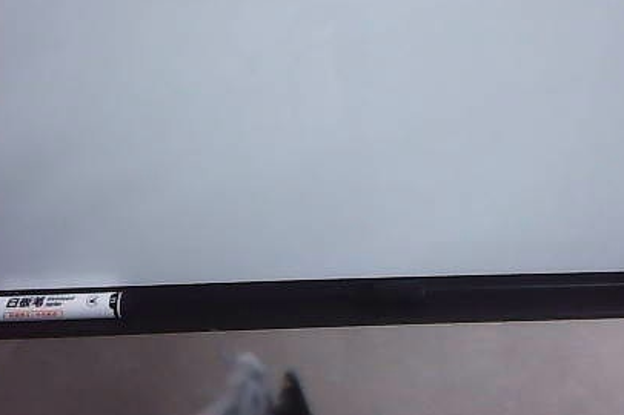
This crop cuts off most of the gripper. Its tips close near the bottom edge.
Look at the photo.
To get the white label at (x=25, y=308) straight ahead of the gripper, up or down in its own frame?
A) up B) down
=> B)
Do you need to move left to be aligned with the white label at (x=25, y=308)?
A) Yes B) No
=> A)
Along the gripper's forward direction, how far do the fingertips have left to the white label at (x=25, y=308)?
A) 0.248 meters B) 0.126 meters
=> A)
